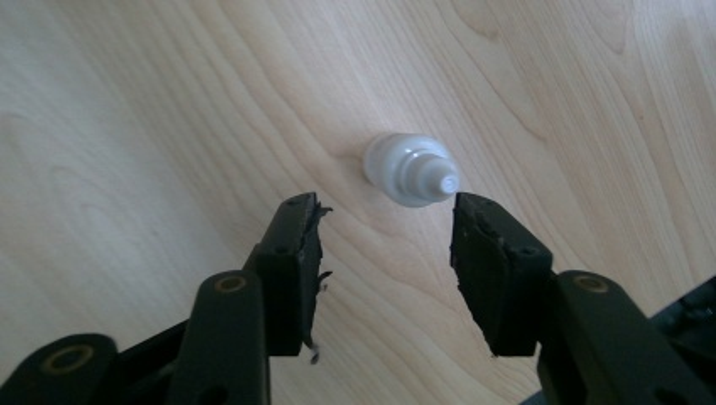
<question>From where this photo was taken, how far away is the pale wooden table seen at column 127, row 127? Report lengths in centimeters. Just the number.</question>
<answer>17.5</answer>
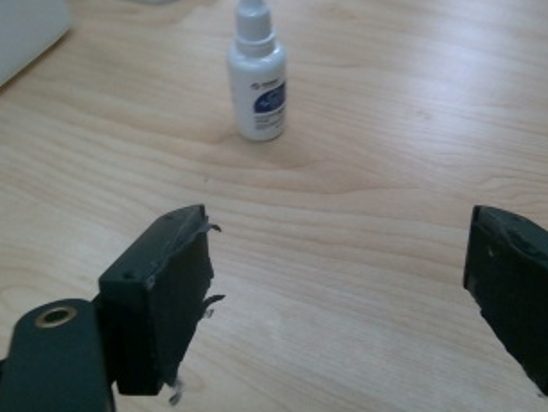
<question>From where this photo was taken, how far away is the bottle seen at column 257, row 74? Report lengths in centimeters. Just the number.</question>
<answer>19.5</answer>
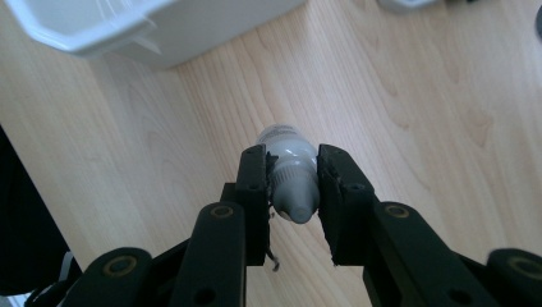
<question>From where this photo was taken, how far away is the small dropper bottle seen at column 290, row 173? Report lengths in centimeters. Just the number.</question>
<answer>9.6</answer>
